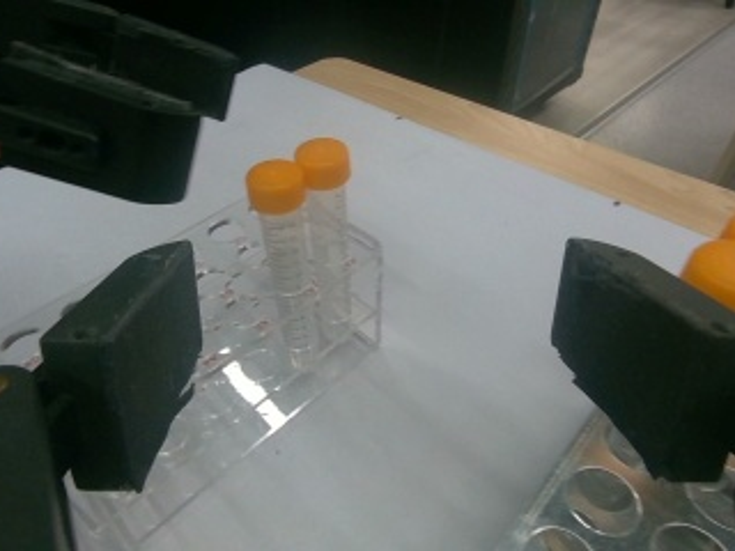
Q: distance from camera to pixel (306, 125)?
(1) 45 centimetres
(2) 30 centimetres
A: (1) 45 centimetres
Q: How far from the camera would you say pixel (99, 425) is?
(1) 7 centimetres
(2) 4 centimetres
A: (1) 7 centimetres
Q: Less than 43 centimetres from the camera: is that where pixel (492, 517) is?
(1) No
(2) Yes
A: (2) Yes
Q: Of pixel (361, 249) and pixel (476, 253), which lies nearer to the camera?
(1) pixel (361, 249)
(2) pixel (476, 253)
A: (1) pixel (361, 249)
Q: Is pixel (148, 67) at a shallower depth than pixel (258, 244)?
(1) No
(2) Yes
A: (2) Yes
